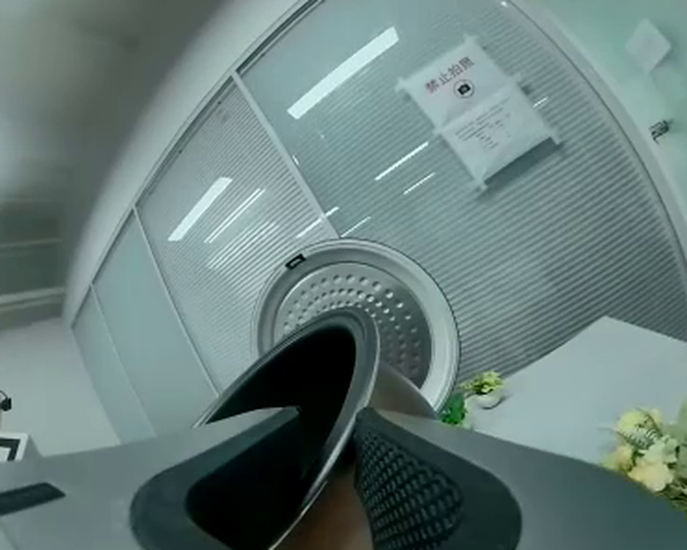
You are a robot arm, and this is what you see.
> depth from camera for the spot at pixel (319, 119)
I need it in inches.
Roughly 40.9in.
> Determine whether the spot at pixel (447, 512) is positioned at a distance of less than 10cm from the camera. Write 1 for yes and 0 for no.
1
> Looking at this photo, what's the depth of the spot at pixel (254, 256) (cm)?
Roughly 122.9cm.
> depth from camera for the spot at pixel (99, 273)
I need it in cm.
Roughly 188.2cm.
